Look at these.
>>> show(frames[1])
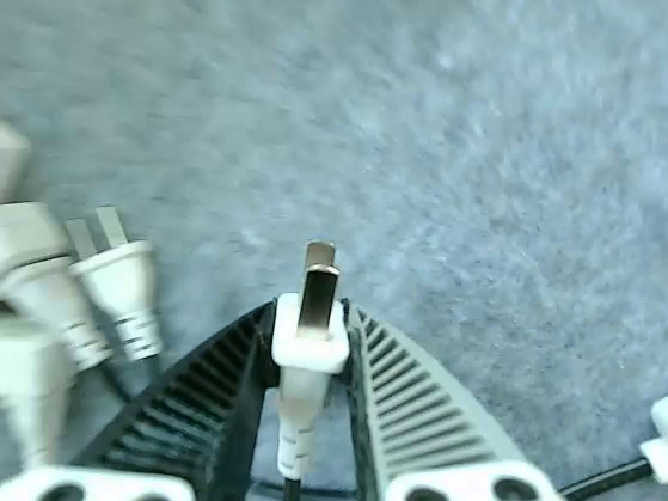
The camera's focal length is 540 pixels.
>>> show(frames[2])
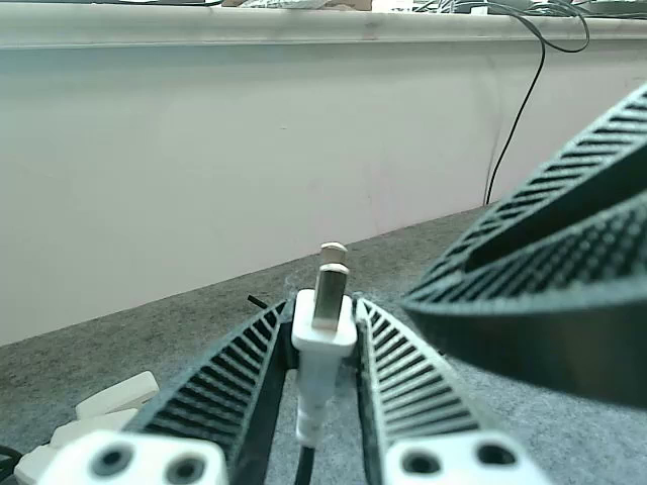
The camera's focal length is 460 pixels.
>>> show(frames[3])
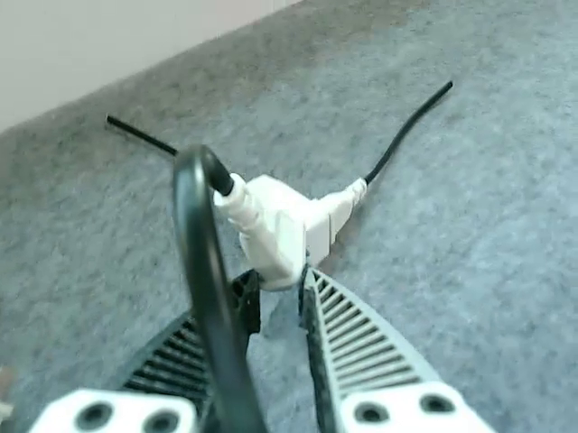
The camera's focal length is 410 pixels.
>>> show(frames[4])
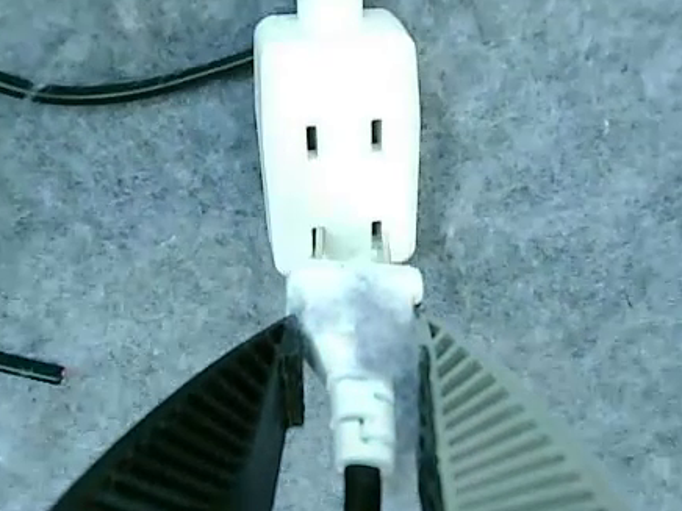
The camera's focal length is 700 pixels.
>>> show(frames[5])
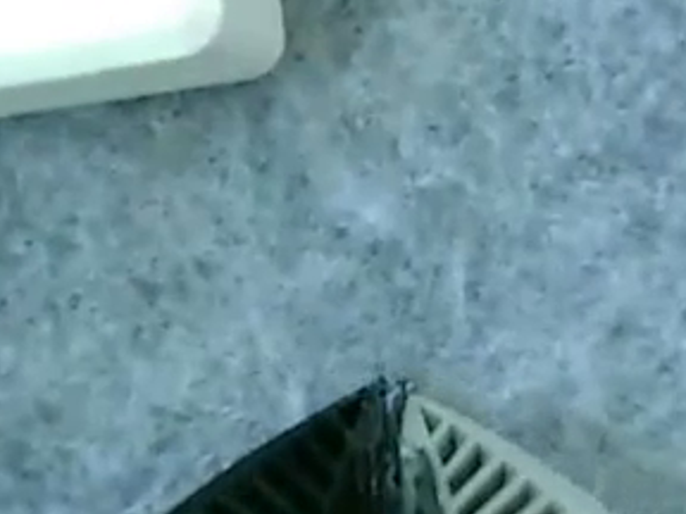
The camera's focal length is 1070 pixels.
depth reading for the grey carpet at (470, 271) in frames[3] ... 7.5 in.
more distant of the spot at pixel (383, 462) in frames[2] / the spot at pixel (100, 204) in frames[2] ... The spot at pixel (100, 204) in frames[2].
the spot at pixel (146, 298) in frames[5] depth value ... 4.7 in.
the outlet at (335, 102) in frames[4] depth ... 5.2 in.
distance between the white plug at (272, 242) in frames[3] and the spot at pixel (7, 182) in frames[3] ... 9.1 in.
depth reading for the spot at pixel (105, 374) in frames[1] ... 7.1 in.
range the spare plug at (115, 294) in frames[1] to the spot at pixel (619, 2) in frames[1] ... 6.6 in.
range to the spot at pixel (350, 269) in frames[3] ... 7.7 in.
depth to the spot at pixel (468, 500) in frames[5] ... 4.1 in.
